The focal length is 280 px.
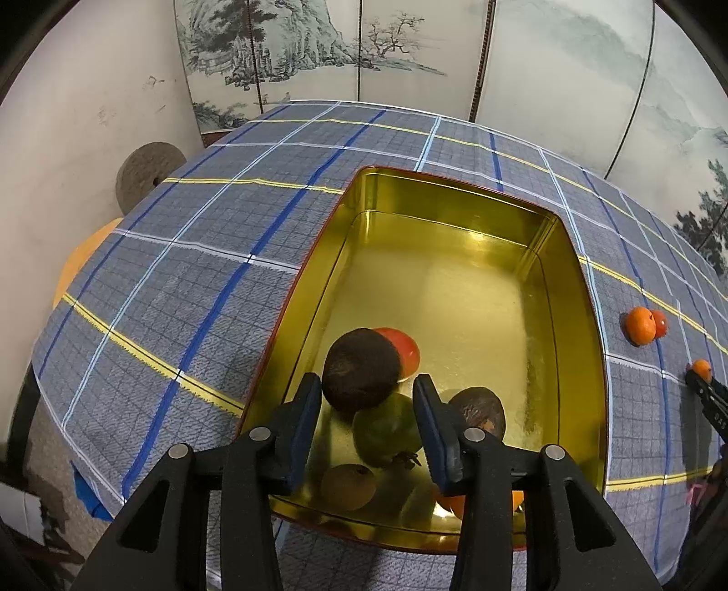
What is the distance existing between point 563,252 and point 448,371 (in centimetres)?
13.2

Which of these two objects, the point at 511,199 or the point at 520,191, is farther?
the point at 520,191

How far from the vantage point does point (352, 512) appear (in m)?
0.117

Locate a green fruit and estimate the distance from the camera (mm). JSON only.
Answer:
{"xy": [387, 430], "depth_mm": 113}

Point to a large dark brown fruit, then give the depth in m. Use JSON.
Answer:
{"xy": [361, 369], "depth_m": 0.107}

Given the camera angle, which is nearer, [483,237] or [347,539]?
[347,539]

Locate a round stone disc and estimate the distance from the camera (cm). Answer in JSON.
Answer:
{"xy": [148, 175], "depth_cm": 97.6}

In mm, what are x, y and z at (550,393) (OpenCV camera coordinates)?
(126, 58, 152)

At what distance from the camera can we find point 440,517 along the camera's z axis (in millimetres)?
114

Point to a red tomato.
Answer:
[403, 349]

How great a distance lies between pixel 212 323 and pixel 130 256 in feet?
0.533

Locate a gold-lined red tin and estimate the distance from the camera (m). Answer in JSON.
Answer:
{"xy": [456, 222], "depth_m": 0.229}

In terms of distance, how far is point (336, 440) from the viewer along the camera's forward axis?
13.9cm

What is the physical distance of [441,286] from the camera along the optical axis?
0.199 metres

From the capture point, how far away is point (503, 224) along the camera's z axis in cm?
21.5

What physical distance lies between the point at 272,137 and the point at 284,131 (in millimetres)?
26

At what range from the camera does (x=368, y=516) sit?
0.379 feet

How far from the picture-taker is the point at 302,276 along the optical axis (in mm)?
140

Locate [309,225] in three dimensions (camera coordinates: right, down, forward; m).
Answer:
(-0.048, -0.072, 0.235)

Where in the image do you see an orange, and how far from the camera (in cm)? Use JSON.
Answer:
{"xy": [452, 505], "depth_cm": 10.6}

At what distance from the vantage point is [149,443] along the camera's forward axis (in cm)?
12.6

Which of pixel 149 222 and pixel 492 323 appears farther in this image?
pixel 149 222

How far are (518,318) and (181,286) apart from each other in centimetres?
26.8
